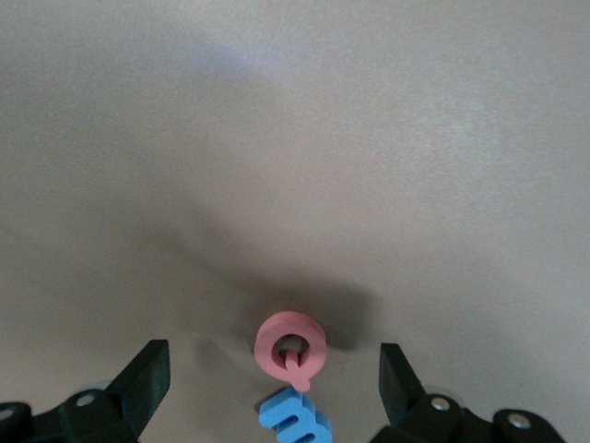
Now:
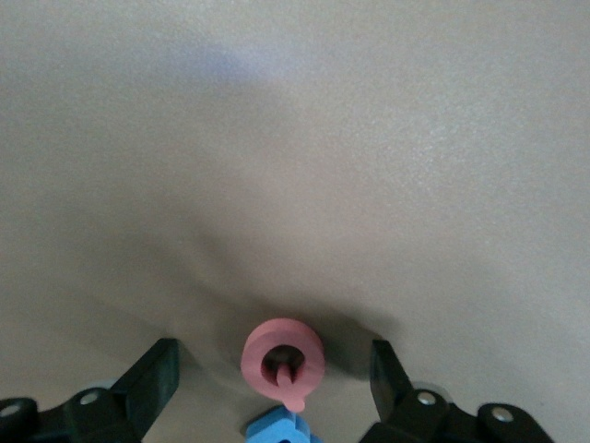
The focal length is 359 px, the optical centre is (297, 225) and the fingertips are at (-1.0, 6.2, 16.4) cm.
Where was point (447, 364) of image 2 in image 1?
[447, 347]
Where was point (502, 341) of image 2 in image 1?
[500, 329]
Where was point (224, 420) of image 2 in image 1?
[239, 398]
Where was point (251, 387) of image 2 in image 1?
[261, 369]
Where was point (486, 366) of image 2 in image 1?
[484, 351]
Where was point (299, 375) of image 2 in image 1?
[305, 359]
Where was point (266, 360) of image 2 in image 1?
[275, 347]
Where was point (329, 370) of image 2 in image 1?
[331, 355]
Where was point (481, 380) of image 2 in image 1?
[480, 364]
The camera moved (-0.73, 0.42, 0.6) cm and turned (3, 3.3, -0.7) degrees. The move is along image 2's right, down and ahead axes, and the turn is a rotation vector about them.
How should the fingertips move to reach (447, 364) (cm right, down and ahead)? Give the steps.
In image 1: (447, 347)
Lens distortion: small
With the camera's turn undone = (447, 347) rotated by (-3, -3.3, 0.7) degrees = (424, 367)
Parallax in x = 424 - 447 = -23 px
Pixels from centre = 424 - 297 = 127 px
Depth = (focal length · move right - pixels from centre · move ahead) / parallax = (359 · (-0.73) - 127 · 0.6) / (-23) = (-262.07 - 76.2) / (-23) = -338.27 / (-23) = 14.7 cm
Right of the camera = (x - centre x) · depth / focal length = (447 - 297) · 14.7 / 359 = 6.1 cm
Down from the camera = (y - centre y) · depth / focal length = (364 - 225) · 14.7 / 359 = 5.7 cm
From the fingertips = (right, down, depth) - fingertips = (6.1, 5.7, 14.7) - (-1.0, 6.2, 16.4) = (7.1, -0.5, -1.7) cm
Between the fingers? no
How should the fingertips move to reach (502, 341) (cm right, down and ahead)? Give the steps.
In image 1: (500, 329)
Lens distortion: small
With the camera's turn undone = (500, 329) rotated by (-3, -3.3, 0.7) degrees = (475, 349)
Parallax in x = 475 - 502 = -27 px
Pixels from centre = 475 - 297 = 178 px
Depth = (focal length · move right - pixels from centre · move ahead) / parallax = (359 · (-0.73) - 178 · 0.6) / (-27) = (-262.07 - 106.8) / (-27) = -368.87 / (-27) = 13.7 cm
Right of the camera = (x - centre x) · depth / focal length = (502 - 297) · 13.7 / 359 = 7.8 cm
Down from the camera = (y - centre y) · depth / focal length = (341 - 225) · 13.7 / 359 = 4.4 cm
From the fingertips = (right, down, depth) - fingertips = (7.8, 4.4, 13.7) - (-1.0, 6.2, 16.4) = (8.8, -1.8, -2.7) cm
Between the fingers? no
